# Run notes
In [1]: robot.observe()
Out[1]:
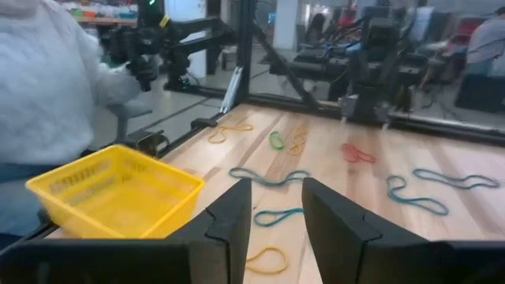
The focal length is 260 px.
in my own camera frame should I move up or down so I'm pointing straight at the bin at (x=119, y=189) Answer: That's a move down.
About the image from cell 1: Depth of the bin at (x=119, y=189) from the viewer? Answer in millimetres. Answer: It's about 336 millimetres away.
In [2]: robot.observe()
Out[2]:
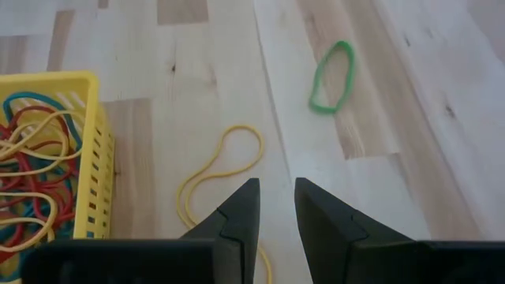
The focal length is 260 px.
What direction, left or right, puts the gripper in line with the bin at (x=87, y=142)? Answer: Left, as far as I can tell.
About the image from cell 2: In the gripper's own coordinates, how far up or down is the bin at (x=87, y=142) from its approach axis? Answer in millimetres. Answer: Shift 13 millimetres up to line up.
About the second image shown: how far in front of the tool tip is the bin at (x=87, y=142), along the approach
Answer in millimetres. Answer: 20 millimetres in the pointing direction.
